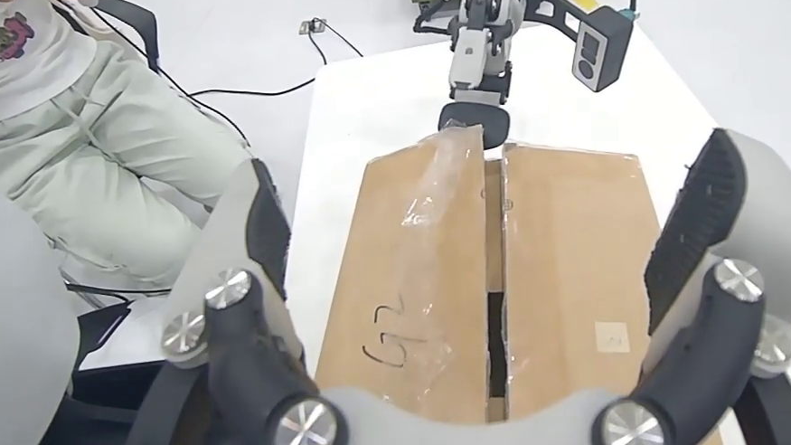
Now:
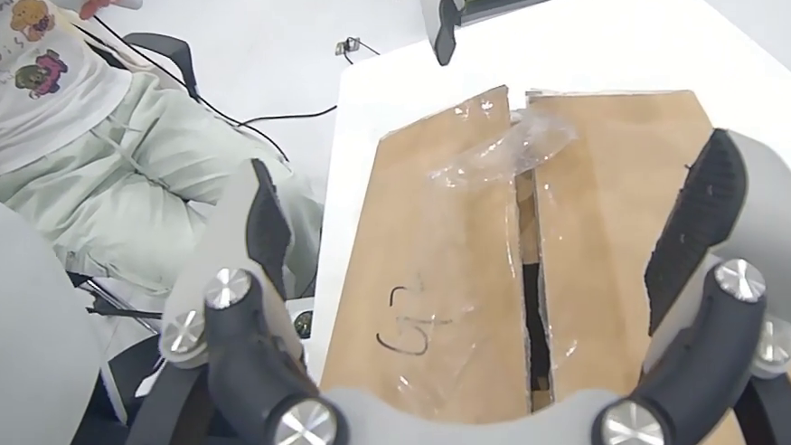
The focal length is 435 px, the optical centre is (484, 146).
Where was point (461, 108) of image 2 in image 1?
[441, 144]
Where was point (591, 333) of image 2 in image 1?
[539, 353]
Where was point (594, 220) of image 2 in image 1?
[548, 260]
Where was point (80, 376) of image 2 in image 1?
[60, 360]
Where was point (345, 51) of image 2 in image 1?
[310, 31]
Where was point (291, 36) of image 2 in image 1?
[252, 8]
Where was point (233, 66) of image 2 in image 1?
[187, 31]
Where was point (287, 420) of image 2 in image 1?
on the gripper
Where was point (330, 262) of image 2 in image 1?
[298, 260]
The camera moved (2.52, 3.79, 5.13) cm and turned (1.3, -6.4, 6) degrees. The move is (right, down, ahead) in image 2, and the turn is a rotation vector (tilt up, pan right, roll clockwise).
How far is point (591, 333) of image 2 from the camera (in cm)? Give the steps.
Match in image 1: (539, 353)
Lens distortion: small
With the camera's turn undone = (539, 353) rotated by (-1.3, 6.4, -6) degrees = (613, 361)
Disparity in y = 361 - 333 = 28 px
Pixels from centre = 361 - 146 = 215 px
Depth = (focal length * move down - pixels from centre * move ahead) / disparity = (435 * 3.79 - 215 * 5.13) / 28 = (1648.65 - 1102.95) / 28 = 545.7 / 28 = 19.5 cm
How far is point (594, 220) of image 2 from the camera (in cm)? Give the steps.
Match in image 1: (548, 260)
Lens distortion: small
With the camera's turn undone = (548, 260) rotated by (-1.3, 6.4, -6) degrees = (612, 263)
Disparity in y = 263 - 220 = 43 px
Pixels from centre = 263 - 146 = 117 px
Depth = (focal length * move down - pixels from centre * move ahead) / disparity = (435 * 3.79 - 117 * 5.13) / 43 = (1648.65 - 600.21) / 43 = 1048.44 / 43 = 24.4 cm
